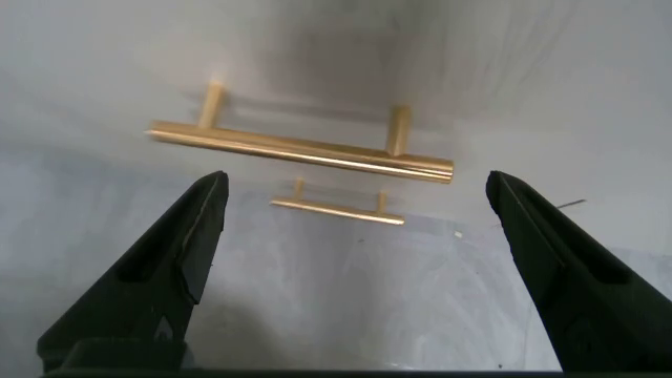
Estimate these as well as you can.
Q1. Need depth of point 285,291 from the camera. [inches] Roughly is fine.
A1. 22 inches

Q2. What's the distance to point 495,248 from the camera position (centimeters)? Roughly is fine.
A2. 54 centimeters

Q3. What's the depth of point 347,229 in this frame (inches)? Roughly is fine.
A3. 22 inches

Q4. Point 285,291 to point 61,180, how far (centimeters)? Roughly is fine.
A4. 49 centimeters

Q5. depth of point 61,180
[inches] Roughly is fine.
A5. 26 inches

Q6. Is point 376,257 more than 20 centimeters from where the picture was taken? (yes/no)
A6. yes

